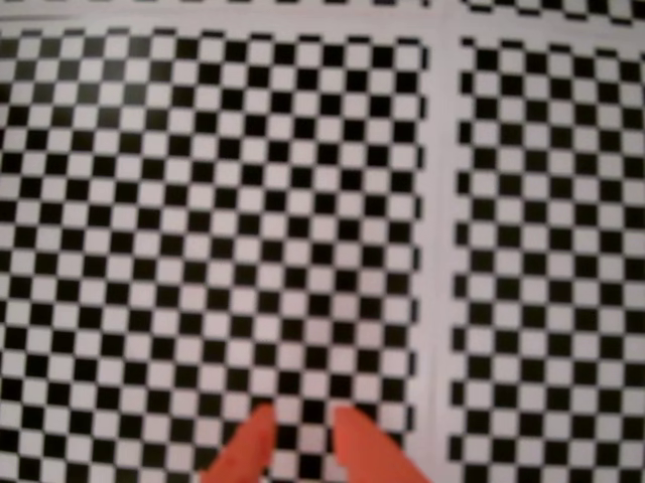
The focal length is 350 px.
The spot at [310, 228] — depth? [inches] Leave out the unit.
3.5
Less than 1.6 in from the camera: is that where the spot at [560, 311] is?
No
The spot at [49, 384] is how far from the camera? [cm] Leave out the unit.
8.9
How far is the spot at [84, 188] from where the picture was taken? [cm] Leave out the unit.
9.2
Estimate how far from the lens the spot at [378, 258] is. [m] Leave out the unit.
0.089
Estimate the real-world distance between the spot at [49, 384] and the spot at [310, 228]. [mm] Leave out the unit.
78
